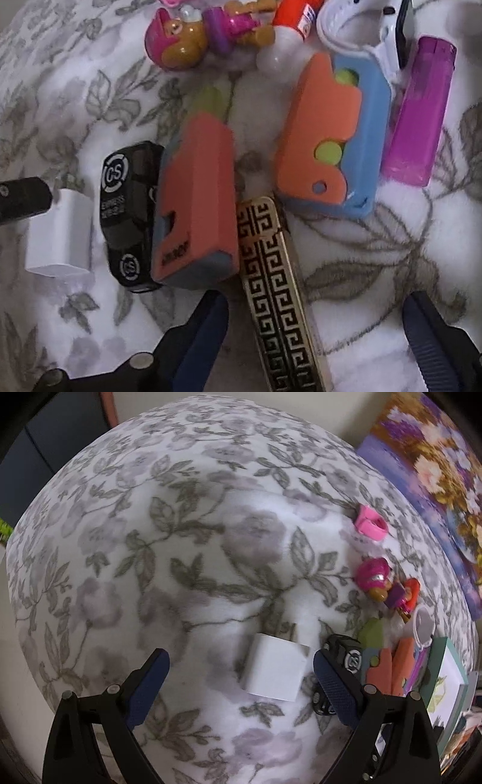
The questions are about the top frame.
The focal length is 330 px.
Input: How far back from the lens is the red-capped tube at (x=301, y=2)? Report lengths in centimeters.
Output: 15.0
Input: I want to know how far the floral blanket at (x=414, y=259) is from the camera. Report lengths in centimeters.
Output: 11.1
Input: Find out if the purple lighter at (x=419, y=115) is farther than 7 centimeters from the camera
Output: Yep.
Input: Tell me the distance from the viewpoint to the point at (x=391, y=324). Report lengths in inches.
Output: 4.2
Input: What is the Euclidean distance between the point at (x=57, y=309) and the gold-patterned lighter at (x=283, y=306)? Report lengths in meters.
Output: 0.147
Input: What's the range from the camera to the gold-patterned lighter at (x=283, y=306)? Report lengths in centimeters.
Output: 11.1
